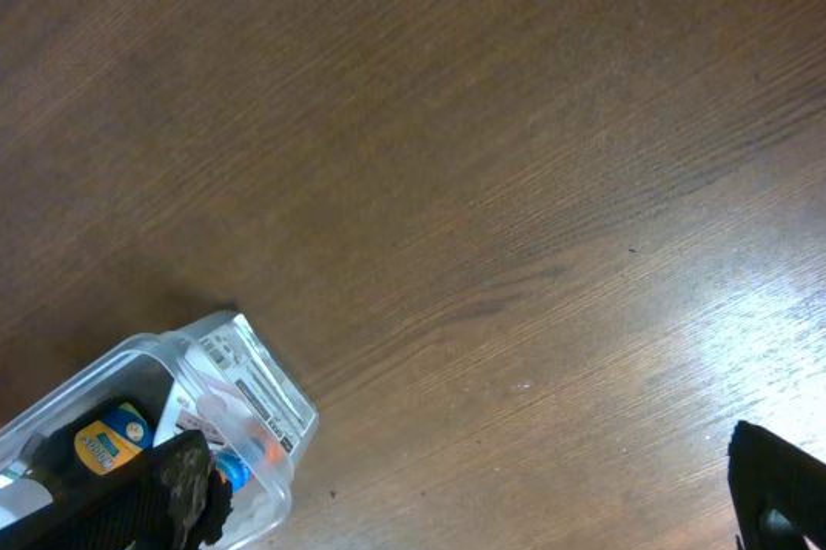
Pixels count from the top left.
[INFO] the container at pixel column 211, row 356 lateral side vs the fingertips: Left.
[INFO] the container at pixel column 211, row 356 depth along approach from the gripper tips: 17.9 cm.
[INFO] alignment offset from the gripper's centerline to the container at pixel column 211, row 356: Left: 14.5 cm; down: 9.8 cm.
